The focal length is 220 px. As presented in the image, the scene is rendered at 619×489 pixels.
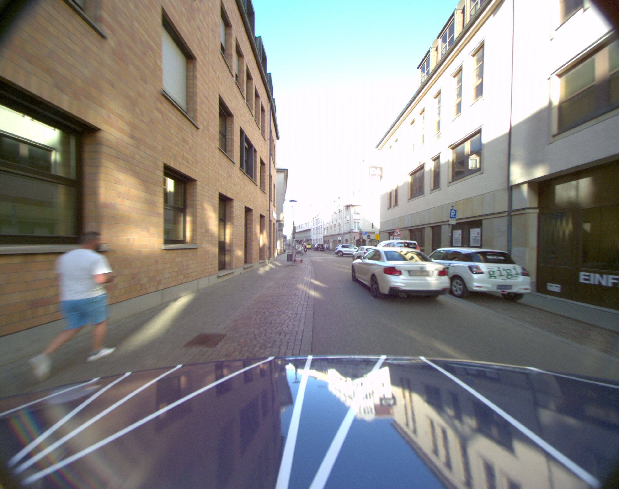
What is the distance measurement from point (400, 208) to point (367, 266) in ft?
46.0

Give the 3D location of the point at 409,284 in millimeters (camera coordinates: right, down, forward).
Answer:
(2187, 827, 4817)

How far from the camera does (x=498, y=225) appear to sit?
364 inches

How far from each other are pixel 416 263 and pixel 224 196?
7457 mm

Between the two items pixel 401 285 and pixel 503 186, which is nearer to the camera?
pixel 401 285

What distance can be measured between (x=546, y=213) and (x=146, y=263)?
12481 millimetres

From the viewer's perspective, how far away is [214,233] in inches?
317

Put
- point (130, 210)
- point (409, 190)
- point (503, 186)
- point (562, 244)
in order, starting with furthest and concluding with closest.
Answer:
point (409, 190)
point (503, 186)
point (562, 244)
point (130, 210)

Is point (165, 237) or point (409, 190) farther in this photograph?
point (409, 190)

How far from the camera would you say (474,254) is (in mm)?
6475

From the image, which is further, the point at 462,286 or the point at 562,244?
the point at 562,244

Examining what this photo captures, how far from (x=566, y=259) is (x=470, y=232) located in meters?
4.13

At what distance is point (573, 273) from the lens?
691 cm

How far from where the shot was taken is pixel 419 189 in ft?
52.5

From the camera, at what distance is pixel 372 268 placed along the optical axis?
6295 millimetres

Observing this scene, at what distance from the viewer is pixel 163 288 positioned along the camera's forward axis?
5423 mm

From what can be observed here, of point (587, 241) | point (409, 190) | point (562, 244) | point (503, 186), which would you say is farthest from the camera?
point (409, 190)

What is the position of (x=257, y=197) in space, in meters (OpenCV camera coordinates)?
(-3.32, -3.08, 13.64)

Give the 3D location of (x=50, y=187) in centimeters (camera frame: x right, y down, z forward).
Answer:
(-410, -94, 342)

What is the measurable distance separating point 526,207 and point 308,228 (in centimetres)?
6642

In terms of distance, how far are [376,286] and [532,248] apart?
689cm

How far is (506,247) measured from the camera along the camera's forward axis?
8.86 meters

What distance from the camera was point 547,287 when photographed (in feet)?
25.1
